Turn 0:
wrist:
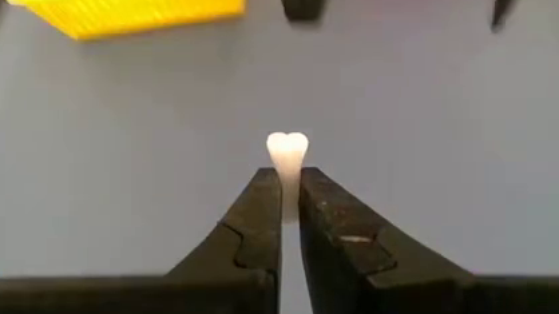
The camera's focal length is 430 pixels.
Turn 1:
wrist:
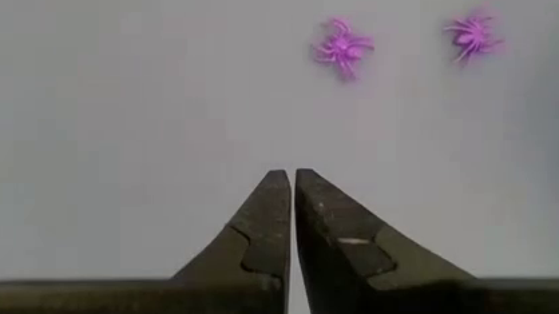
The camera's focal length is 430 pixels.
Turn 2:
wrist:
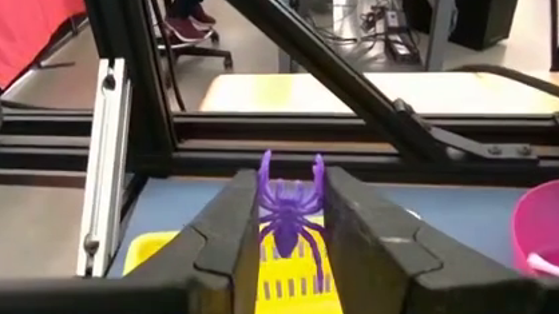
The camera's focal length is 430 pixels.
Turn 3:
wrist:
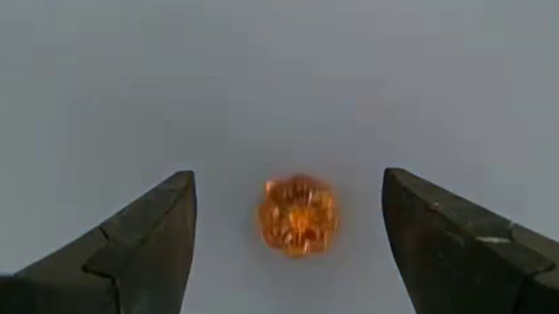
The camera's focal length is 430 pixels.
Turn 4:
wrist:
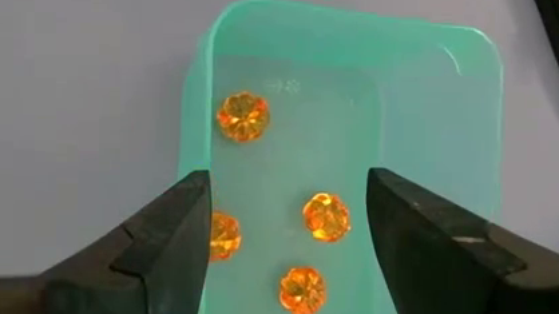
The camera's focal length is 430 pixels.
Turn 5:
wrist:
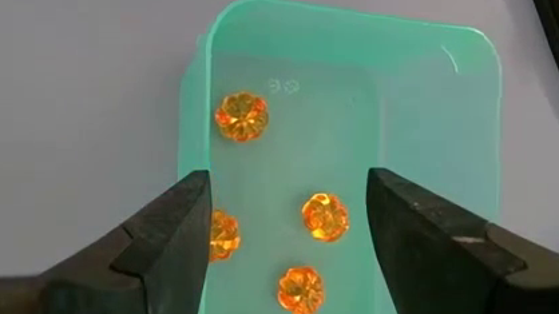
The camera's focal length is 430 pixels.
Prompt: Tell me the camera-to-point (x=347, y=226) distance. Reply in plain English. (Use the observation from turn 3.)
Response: Around 134 mm.

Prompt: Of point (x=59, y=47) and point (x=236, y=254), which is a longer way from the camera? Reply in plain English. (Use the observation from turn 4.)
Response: The farther one is point (x=236, y=254).

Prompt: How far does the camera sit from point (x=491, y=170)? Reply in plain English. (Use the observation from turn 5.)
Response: Depth: 186 mm.

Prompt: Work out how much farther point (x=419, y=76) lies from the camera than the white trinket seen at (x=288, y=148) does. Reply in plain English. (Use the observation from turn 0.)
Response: 154 mm behind.

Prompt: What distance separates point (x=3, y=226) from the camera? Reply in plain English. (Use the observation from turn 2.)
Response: Point (x=3, y=226) sits about 1437 mm away.

